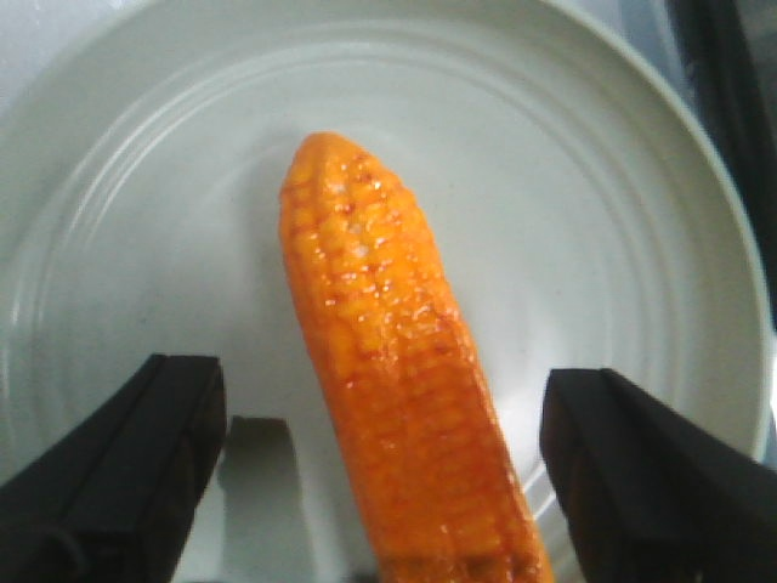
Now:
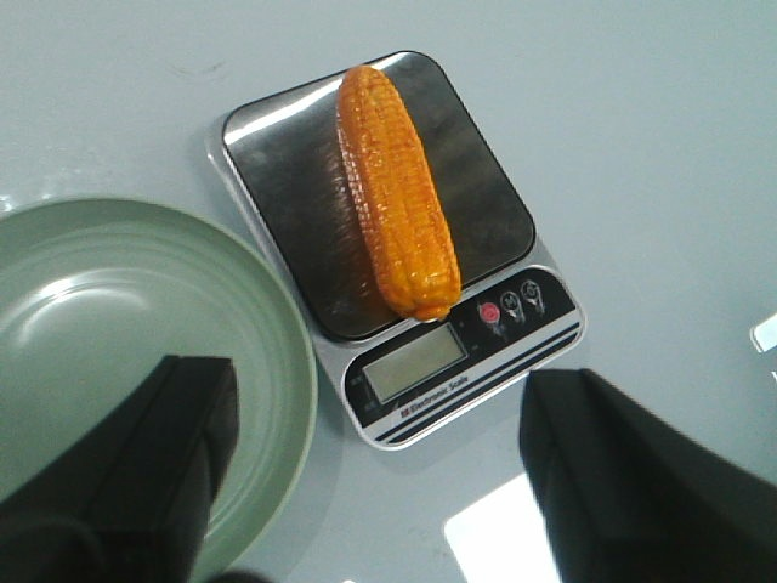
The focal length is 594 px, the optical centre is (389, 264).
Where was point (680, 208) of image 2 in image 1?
out of view
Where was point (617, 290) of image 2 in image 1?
out of view
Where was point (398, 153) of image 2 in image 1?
moved
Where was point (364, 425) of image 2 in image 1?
out of view
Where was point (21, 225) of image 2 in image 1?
out of view
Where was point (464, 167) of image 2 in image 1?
out of view
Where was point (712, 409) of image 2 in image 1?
out of view
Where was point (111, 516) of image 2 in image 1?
on the gripper
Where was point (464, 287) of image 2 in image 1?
out of view
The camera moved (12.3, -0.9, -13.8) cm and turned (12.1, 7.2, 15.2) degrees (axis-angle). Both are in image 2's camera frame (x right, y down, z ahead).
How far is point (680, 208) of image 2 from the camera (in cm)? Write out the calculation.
Same point in image 1: out of view, so can't triangulate
Depth by eye ≈ 40.4 cm
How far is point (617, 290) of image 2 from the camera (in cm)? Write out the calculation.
Same point in image 1: out of view, so can't triangulate
Depth by eye ≈ 37.5 cm
